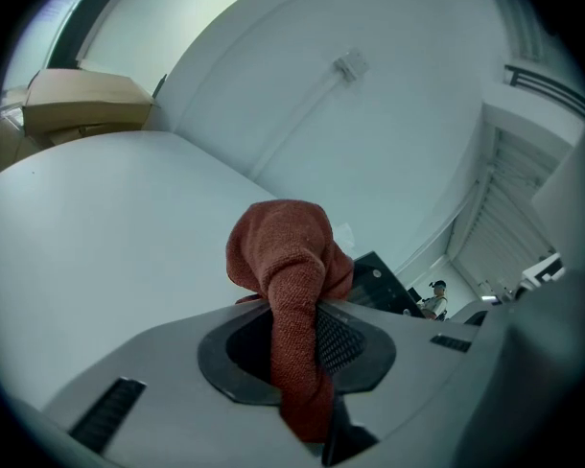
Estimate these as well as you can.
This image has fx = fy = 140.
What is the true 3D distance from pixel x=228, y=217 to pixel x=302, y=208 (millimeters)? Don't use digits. one hundred seventy-two millimetres
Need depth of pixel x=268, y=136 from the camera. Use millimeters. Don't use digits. three hundred seventy-three millimetres
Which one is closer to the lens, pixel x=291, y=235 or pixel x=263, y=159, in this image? pixel x=291, y=235
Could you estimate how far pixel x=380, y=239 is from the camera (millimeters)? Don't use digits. eight hundred ninety-five millimetres
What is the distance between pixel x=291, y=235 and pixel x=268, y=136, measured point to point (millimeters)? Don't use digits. four hundred one millimetres
